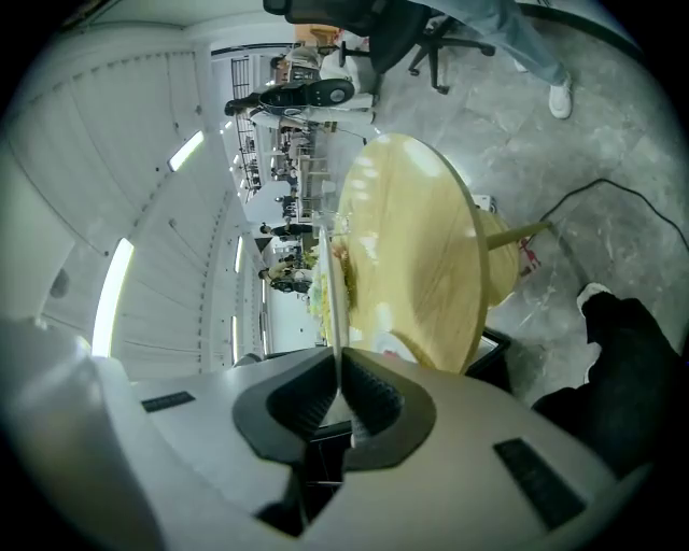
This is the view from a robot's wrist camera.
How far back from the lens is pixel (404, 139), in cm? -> 17.8cm
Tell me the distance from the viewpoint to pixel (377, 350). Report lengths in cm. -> 28.9cm
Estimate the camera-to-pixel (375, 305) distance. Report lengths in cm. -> 31.5cm
